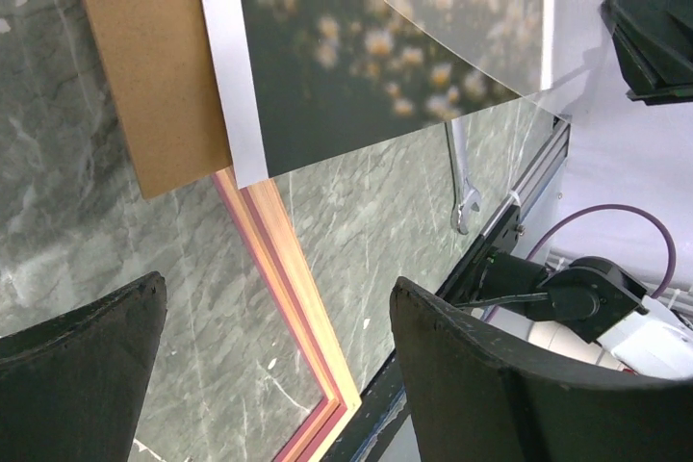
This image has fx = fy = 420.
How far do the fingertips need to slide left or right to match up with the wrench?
right: 17.7cm

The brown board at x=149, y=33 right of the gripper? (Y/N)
N

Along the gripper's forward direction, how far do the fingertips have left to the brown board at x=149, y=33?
~5.9cm

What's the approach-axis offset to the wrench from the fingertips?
~21.2cm

